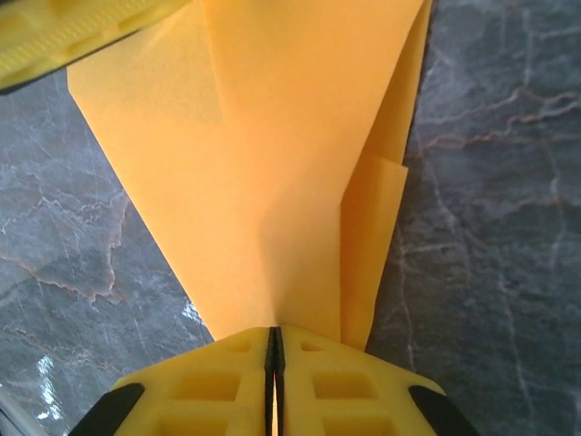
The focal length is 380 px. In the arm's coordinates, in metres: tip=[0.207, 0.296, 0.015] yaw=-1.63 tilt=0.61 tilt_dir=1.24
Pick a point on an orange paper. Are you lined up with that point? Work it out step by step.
Orange paper: pixel (284, 166)
Going straight down, the gripper lands at: (281, 340)
Offset right in the image ≈ 0.001 m
Offset up in the image ≈ 0.045 m
Image right, in the arm's axes = (cos(yaw), sin(yaw)) = (cos(-1.63), sin(-1.63)) = (-0.059, -0.998)
Image up, in the arm's axes = (-sin(yaw), cos(yaw)) = (0.998, -0.059)
Move = offset right · image right + offset up · image up = 0.001 · (-0.059, -0.998) + 0.045 · (0.998, -0.059) = (0.045, -0.004) m
New position = tip + move = (0.207, 0.296) + (0.045, -0.004) = (0.252, 0.292) m
Length of the move = √(0.045² + (-0.004)²) = 0.045 m
Lined up (within 0.02 m)? 0.045 ≥ 0.02, so no
